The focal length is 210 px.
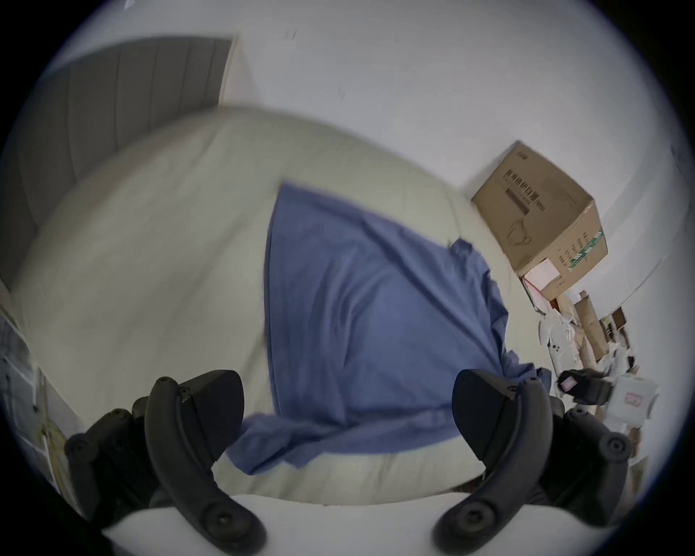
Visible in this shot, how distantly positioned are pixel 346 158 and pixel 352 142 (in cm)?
24.3

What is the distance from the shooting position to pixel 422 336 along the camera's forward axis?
0.29 m

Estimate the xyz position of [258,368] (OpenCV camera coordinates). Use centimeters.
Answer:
(-9.3, 9.3, 18.9)

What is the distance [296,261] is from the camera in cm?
28.1

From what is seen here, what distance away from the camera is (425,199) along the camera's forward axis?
638mm

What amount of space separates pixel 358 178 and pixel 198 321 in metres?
0.50

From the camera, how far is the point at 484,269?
47.9 centimetres

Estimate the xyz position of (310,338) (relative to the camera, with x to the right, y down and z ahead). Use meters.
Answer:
(-0.042, 0.068, 0.226)

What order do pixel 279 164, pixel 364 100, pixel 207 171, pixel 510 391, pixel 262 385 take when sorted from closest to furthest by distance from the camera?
pixel 510 391 → pixel 262 385 → pixel 207 171 → pixel 279 164 → pixel 364 100

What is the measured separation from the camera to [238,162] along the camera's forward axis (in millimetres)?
371

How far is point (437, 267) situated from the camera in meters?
0.40

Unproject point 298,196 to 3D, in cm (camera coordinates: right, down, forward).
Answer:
(-9.5, -16.1, 37.1)

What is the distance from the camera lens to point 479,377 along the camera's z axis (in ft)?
0.22

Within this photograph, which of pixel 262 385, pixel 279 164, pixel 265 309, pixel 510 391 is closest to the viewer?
pixel 510 391

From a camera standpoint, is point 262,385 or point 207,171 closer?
point 262,385

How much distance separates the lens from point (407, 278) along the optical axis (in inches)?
13.82

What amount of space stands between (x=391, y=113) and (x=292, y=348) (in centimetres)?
104.3

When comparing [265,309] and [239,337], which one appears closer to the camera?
[239,337]

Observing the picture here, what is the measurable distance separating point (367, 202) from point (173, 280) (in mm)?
412

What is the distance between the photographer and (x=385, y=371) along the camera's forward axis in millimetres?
238

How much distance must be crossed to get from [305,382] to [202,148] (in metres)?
0.56

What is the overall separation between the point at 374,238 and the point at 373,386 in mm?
259
